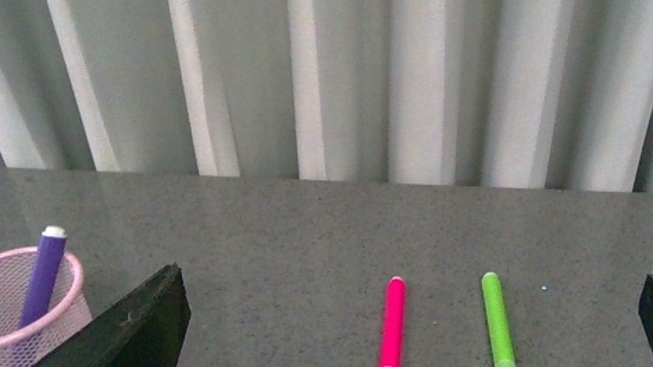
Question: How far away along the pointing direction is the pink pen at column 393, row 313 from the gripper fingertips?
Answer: 25 cm

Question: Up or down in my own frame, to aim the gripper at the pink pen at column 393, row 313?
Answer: down

